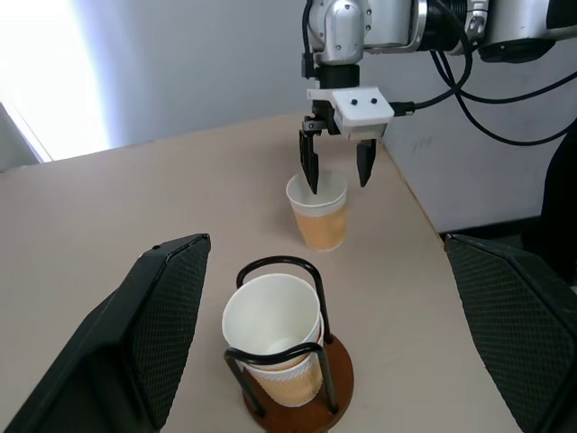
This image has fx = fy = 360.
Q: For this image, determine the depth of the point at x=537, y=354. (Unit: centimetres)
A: 6.6 cm.
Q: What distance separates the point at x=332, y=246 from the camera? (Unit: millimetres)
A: 434 mm.
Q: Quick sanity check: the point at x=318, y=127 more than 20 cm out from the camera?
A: Yes.
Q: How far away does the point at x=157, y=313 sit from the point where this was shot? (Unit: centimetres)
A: 6.9 cm.
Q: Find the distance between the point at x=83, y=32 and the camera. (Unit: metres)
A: 0.735 m.
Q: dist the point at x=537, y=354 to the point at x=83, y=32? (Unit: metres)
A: 0.922 m.
